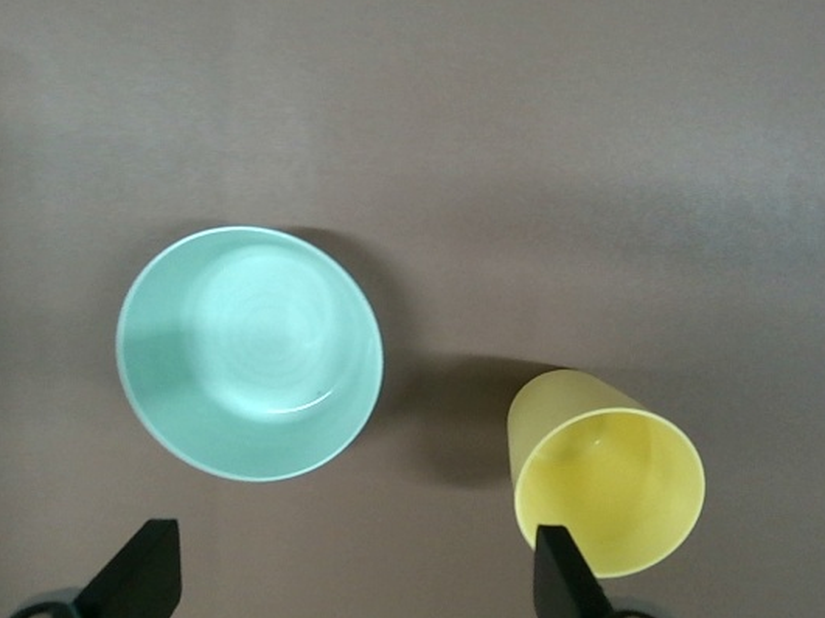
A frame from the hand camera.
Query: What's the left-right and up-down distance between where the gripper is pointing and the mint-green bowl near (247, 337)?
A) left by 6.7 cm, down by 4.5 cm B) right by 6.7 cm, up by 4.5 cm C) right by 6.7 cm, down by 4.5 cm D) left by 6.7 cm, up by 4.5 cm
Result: D
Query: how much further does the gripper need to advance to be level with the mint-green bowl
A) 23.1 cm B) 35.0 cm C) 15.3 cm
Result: C
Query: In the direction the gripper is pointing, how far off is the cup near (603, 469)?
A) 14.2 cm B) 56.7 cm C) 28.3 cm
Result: A
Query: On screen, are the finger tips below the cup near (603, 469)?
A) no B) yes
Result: B
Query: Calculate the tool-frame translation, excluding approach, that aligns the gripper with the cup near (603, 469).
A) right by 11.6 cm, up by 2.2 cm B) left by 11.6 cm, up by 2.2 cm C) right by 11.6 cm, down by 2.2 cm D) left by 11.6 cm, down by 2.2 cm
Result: C
